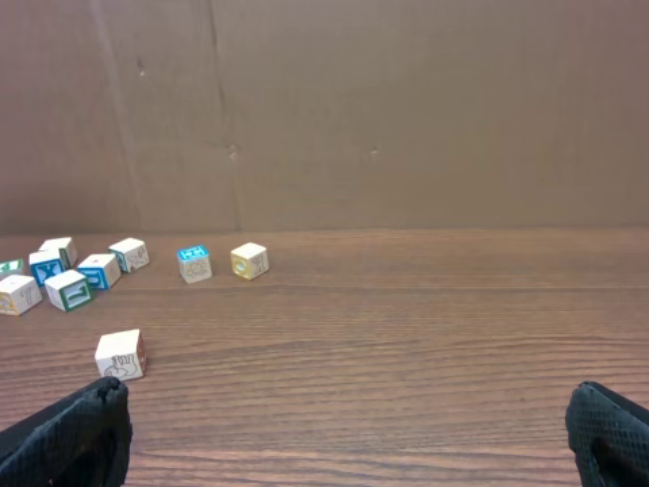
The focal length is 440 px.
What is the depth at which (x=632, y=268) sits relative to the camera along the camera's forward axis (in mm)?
492

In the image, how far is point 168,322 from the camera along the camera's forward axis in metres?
0.45

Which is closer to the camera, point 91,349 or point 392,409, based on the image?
point 392,409

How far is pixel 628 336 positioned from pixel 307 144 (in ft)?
1.41

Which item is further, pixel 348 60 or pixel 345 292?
pixel 348 60

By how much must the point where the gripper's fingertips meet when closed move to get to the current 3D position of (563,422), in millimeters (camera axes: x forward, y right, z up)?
(207, 165, -95)

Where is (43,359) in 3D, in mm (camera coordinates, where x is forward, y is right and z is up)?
(410, -249, -103)

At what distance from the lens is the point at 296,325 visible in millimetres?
431

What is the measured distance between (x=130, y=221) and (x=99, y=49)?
9.20 inches

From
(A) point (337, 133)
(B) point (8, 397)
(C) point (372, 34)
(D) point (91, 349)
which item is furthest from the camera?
(A) point (337, 133)

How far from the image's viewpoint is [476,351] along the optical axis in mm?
379

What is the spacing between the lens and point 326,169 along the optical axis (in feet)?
1.99

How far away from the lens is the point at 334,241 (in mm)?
606

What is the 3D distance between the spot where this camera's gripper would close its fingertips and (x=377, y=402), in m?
0.26

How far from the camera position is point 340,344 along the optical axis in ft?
1.31

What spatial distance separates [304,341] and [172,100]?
37.3cm

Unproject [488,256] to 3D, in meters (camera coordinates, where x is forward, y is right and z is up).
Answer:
(0.539, 0.208, -0.016)

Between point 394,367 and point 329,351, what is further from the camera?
point 329,351

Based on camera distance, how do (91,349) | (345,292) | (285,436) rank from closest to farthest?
(285,436) → (91,349) → (345,292)

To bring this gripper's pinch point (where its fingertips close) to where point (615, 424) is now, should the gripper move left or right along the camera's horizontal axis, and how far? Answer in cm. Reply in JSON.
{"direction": "right", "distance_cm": 4.5}

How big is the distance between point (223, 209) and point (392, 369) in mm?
379

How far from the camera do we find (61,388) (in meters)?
0.37

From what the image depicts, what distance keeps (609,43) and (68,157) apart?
72.7cm

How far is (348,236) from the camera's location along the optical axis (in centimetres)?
61.8

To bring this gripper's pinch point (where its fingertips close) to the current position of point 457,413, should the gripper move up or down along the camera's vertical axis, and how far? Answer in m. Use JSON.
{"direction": "down", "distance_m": 0.091}

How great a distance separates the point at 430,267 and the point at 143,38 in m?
0.45

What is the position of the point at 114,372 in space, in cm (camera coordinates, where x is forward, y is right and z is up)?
(36.8, -16.9, -10.5)
